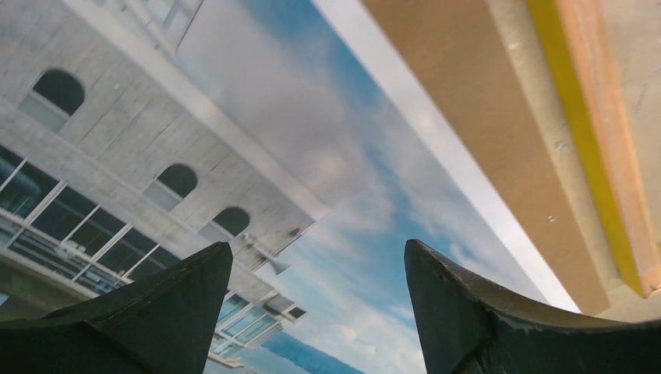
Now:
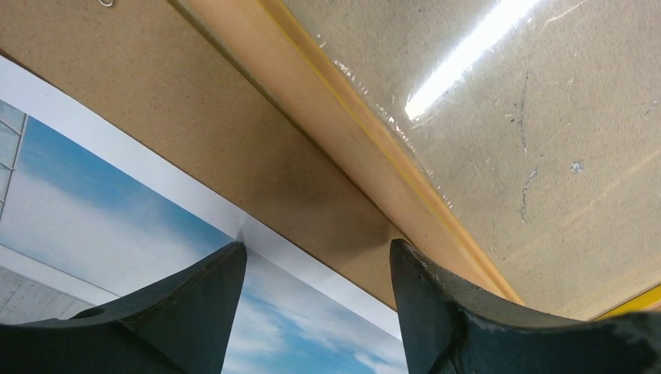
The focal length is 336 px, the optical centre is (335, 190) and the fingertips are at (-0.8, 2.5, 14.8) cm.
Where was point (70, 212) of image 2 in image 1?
[249, 36]
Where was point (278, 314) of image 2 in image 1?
[398, 187]
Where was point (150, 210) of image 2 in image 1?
[322, 45]
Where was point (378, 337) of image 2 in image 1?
[477, 229]
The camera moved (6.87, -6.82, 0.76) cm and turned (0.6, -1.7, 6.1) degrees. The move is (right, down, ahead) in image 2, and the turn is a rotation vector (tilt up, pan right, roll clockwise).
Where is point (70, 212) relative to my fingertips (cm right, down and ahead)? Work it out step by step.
Match in image 1: (249, 36)
Lens distortion: small
Without the rotation = (249, 36) rotated by (-0.6, 1.7, -6.1) degrees = (244, 51)
Parallax in x = 244 - 70 = 174 px
Pixels from centre = 244 - 335 = -91 px
Depth = (focal length * move right - pixels from centre * move ahead) / parallax = (336 * 6.87 - (-91) * 0.76) / 174 = (2308.32 - (-69.16)) / 174 = 2377.48 / 174 = 13.7 cm
Right of the camera: about -11.0 cm
Down from the camera: about 0.9 cm
From the fingertips = (right, down, depth) - fingertips = (-11.0, 0.9, 13.7) - (-0.8, 2.5, 14.8) = (-10.2, -1.6, -1.1) cm
Between the fingers? no
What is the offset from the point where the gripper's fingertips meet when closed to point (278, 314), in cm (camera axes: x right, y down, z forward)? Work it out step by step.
Match in image 1: (398, 187)
Lens distortion: small
Without the rotation = (398, 187) rotated by (-0.6, 1.7, -6.1) degrees = (408, 183)
Parallax in y = 183 - 314 = -131 px
Pixels from centre = 183 - 190 = -7 px
Depth = (focal length * move down - pixels from centre * move ahead) / parallax = (336 * (-6.82) - (-7) * 0.76) / (-131) = (-2291.52 - (-5.32)) / (-131) = -2286.2 / (-131) = 17.5 cm
Right of the camera = (x - centre x) * depth / focal length = (278 - 335) * 17.5 / 336 = -3.0 cm
Down from the camera = (y - centre y) * depth / focal length = (314 - 190) * 17.5 / 336 = 6.5 cm
From the fingertips = (right, down, depth) - fingertips = (-3.0, 6.5, 17.5) - (-0.8, 2.5, 14.8) = (-2.2, 4.0, 2.7) cm
Between the fingers? no
